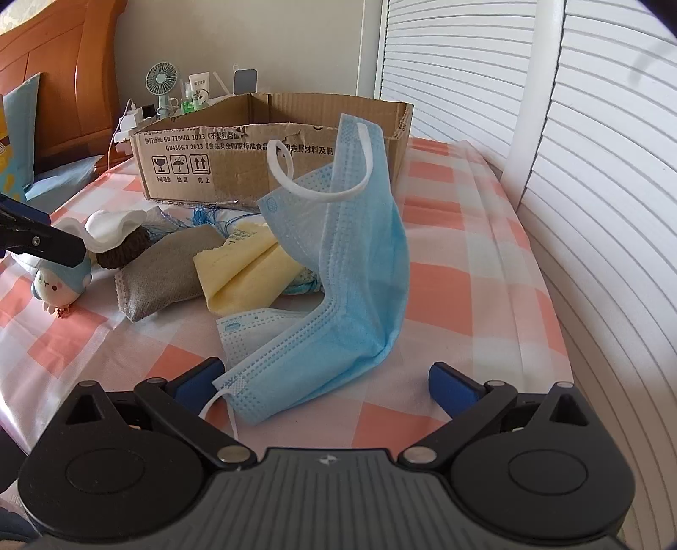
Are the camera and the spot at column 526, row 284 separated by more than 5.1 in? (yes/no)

Yes

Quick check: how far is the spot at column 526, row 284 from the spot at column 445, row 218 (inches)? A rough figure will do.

4 in

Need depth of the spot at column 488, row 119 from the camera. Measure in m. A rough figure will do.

0.42 m

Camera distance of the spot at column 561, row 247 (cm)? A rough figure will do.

29 cm

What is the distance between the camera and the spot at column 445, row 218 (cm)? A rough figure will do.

27 cm

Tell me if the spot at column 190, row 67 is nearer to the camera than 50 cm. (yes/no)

No

